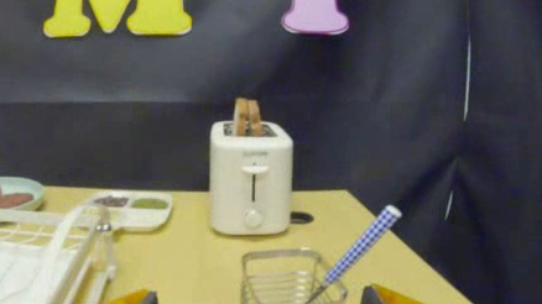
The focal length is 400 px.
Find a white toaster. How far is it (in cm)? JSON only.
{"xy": [254, 157], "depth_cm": 56.8}
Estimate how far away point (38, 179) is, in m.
0.834
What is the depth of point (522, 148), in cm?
74.9
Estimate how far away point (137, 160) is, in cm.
87.8
